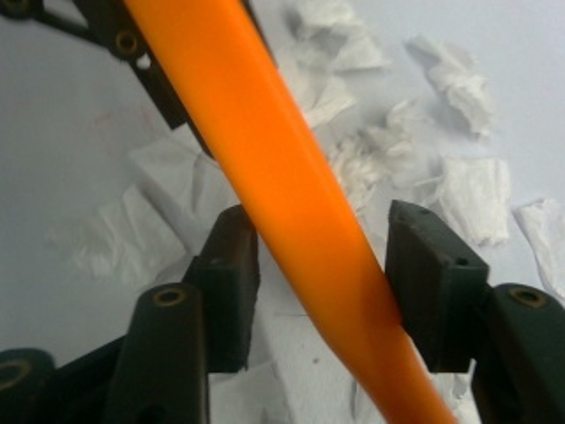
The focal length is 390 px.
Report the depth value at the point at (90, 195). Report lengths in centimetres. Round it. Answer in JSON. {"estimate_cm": 18}
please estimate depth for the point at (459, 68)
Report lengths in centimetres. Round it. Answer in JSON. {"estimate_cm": 22}
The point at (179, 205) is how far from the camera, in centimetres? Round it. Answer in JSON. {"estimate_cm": 18}
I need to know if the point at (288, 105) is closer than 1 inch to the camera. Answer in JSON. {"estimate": false}
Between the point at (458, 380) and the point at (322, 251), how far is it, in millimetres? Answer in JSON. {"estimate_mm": 137}
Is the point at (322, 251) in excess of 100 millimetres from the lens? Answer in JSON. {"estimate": false}
